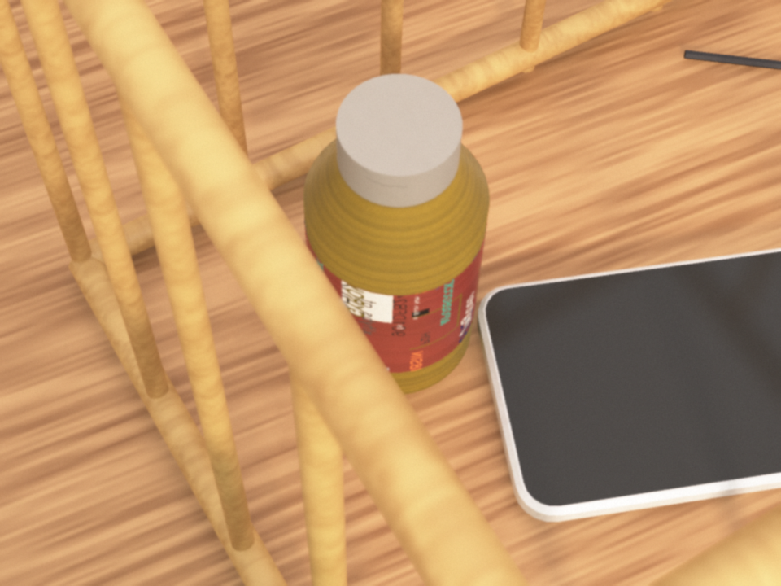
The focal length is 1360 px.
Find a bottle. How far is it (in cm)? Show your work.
Pixel: (401, 224)
Endpoints: (304, 219), (483, 245)
Size in the image = √((483 − 304)² + (245 − 219)²) = 181 px
Physical size ≈ 4.6 cm
Distance from the camera = focal length × physical size / size in the image = 1360 × 4.6 / 181 = 34.6 cm
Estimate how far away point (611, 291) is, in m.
0.41
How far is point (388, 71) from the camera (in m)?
0.41
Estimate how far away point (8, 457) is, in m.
0.39
